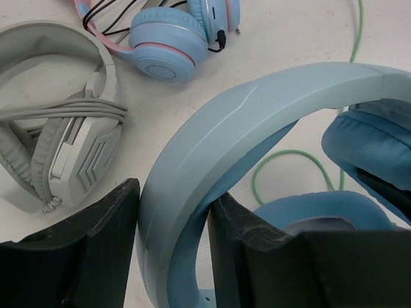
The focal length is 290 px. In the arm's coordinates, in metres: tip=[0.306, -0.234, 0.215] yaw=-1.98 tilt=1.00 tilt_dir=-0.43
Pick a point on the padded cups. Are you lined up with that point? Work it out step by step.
Padded cups: at (378, 147)
Going straight down, the gripper lands at: (172, 185)
Offset right in the image ≈ 0.096 m
Offset up in the image ≈ 0.017 m
Image right, in the arm's axes = (cos(yaw), sin(yaw)) = (cos(-1.98), sin(-1.98)) = (-0.398, -0.917)
Image up, in the arm's axes = (-sin(yaw), cos(yaw)) = (0.917, -0.398)
Move = offset right · image right + offset up · image up = 0.096 · (-0.398, -0.917) + 0.017 · (0.917, -0.398) = (-0.023, -0.095) m
Target = tip + move = (0.306, -0.234) + (-0.023, -0.095) = (0.283, -0.329) m
Distance to move = √((-0.023)² + (-0.095)²) = 0.098 m
Lined up (within 0.02 m)? 0.098 ≥ 0.02, so no
